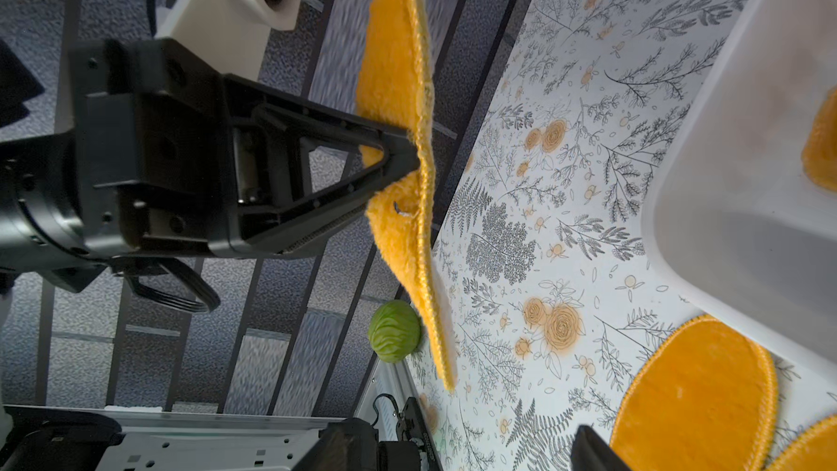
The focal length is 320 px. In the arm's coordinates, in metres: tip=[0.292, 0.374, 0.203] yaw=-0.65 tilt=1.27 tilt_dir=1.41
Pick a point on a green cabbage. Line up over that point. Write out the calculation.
Green cabbage: at (394, 330)
Spot straight below the gripper: (721, 456)
Error right in the picture ≈ -0.382 m
Error up in the picture ≈ 0.172 m
Picture right, in the arm's axes = (cos(yaw), sin(yaw)) = (cos(-0.65), sin(-0.65)) = (0.796, -0.605)
Picture up, in the arm's axes = (-sin(yaw), cos(yaw)) = (0.605, 0.796)
Move = error right × picture right + error up × picture up = -0.382 × (0.796, -0.605) + 0.172 × (0.605, 0.796) = (-0.200, 0.368) m
Target = tip + move = (0.292, 0.374) + (-0.200, 0.368) = (0.092, 0.742) m
Length of the move = √((-0.200)² + 0.368²) = 0.419 m
Already lined up (within 0.02 m)? 0.419 ≥ 0.02, so no
